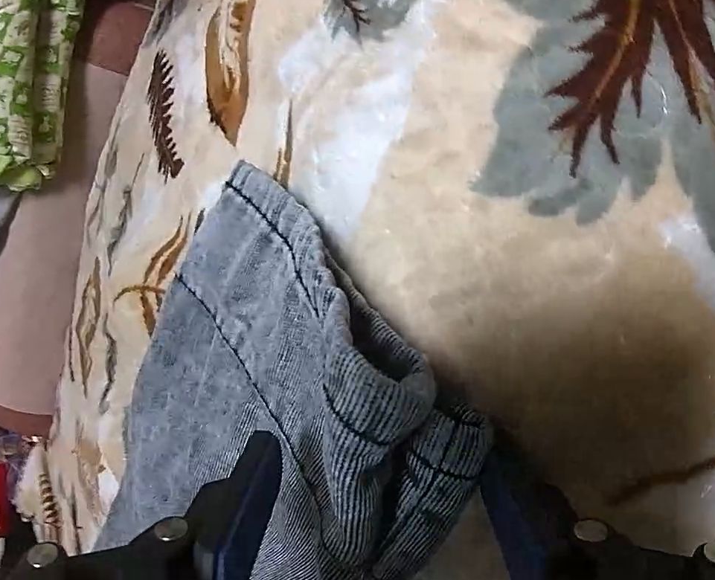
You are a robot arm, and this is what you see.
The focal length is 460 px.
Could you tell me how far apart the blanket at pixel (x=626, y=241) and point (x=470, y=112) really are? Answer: 61 millimetres
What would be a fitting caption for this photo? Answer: A gripper reaches toward a grey garment with dark stitching lying on a leaf-patterned blanket.
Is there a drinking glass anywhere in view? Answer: No, there isn't one.
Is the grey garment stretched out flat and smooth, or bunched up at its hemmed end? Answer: It is bunched up and wrinkled at its hemmed end.
